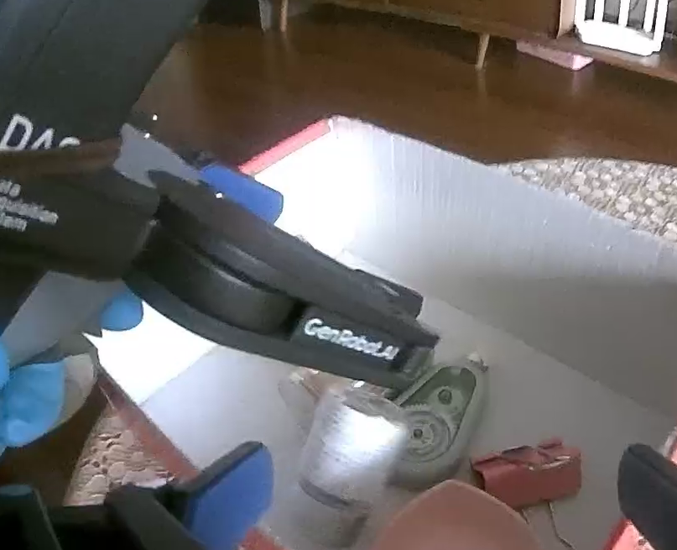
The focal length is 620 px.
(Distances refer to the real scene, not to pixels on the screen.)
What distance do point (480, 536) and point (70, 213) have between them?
0.229 meters

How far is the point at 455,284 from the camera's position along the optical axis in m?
0.390

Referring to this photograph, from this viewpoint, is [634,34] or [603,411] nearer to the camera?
[603,411]

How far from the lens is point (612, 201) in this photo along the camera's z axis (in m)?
0.472

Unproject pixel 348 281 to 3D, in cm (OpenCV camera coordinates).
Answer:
(0.2, 0.2, 15.5)

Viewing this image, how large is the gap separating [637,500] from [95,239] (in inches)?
4.54

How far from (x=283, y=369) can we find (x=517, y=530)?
0.585ft

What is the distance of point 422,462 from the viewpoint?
305mm

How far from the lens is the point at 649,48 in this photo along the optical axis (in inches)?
58.93

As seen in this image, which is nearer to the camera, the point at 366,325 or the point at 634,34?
the point at 366,325

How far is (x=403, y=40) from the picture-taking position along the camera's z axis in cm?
206.4

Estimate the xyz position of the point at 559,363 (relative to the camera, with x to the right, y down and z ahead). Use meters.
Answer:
(0.130, 0.052, 0.353)

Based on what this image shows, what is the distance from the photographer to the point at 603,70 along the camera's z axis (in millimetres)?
1769

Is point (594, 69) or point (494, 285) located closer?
point (494, 285)

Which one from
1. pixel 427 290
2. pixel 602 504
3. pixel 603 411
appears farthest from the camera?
pixel 427 290

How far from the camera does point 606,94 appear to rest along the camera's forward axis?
1.661 m

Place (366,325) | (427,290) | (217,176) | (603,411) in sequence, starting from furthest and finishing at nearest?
(427,290), (603,411), (217,176), (366,325)

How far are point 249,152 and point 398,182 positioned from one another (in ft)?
4.359

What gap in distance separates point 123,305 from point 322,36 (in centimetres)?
220.2

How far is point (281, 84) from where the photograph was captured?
1930 millimetres

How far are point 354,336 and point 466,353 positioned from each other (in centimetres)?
23.8

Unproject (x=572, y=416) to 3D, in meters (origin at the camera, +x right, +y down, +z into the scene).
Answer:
(0.129, 0.079, 0.324)

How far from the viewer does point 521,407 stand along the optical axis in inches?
13.20
